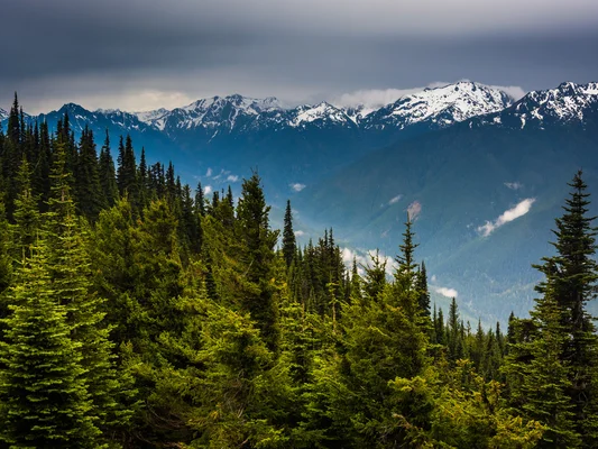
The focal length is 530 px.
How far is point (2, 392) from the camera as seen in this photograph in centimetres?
2074

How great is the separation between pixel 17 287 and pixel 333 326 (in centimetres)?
1992

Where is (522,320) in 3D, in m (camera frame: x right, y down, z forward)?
(13.83, 5.95, 32.77)

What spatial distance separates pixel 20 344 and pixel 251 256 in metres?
10.6

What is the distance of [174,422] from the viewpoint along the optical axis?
28.6 metres

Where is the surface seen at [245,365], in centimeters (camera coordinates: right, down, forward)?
(-255, 666, 2503)

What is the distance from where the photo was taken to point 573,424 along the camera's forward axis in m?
27.7

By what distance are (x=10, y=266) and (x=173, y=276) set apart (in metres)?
9.51

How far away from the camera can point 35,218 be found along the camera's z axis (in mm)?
53495

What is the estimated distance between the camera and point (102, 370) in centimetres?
2598

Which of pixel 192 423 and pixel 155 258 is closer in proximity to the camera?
pixel 192 423

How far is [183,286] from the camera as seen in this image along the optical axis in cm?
3398

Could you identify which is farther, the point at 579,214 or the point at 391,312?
the point at 579,214

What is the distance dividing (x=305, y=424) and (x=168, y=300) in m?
11.6

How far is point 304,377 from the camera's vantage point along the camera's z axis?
3269 cm

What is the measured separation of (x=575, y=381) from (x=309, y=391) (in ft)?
48.7

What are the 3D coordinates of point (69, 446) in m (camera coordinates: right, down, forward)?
(-9.25, 8.91, 21.29)

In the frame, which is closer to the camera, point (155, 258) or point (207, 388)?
point (207, 388)

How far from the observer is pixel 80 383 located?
877 inches

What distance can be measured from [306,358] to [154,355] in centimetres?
920

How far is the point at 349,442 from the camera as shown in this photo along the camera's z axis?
94.3 feet
